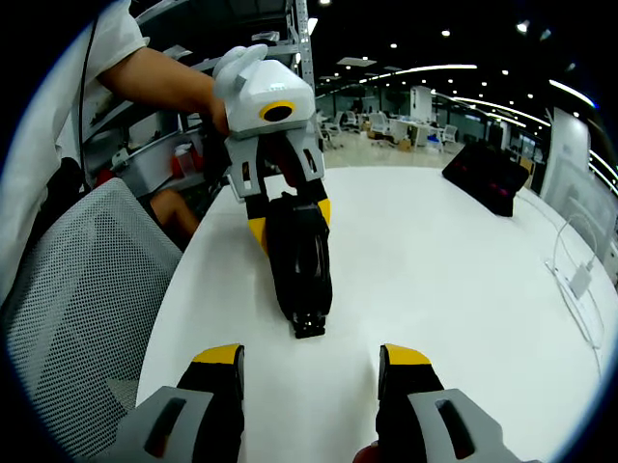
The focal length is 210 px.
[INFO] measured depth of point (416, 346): 134 millimetres
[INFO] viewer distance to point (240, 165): 178 millimetres
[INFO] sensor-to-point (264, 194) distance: 190 millimetres
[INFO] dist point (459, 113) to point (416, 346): 6219 millimetres
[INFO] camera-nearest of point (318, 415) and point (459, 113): point (318, 415)
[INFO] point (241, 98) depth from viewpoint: 117 millimetres
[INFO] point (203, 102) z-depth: 179 millimetres
